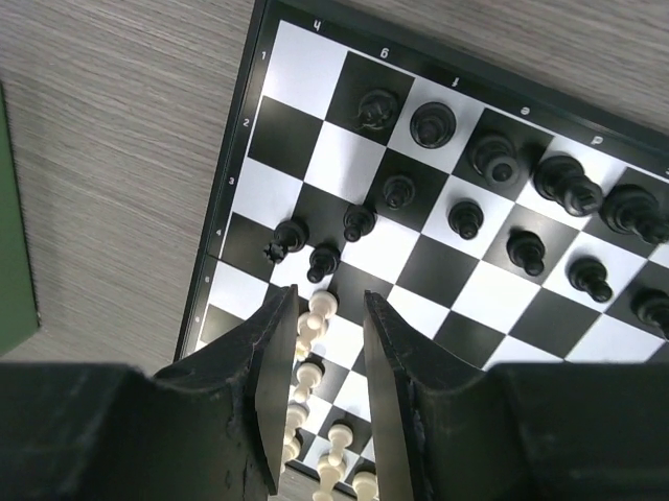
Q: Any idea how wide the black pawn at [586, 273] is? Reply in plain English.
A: The black pawn at [586, 273] measures 2.1 centimetres across.
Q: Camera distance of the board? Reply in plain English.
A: The distance between the lens and the board is 19.9 centimetres.
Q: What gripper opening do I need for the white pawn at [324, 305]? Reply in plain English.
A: From the image, the width of the white pawn at [324, 305] is estimated at 1.5 centimetres.
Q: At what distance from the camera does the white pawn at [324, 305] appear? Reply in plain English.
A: Seen from the camera, the white pawn at [324, 305] lies at a depth of 21.9 centimetres.
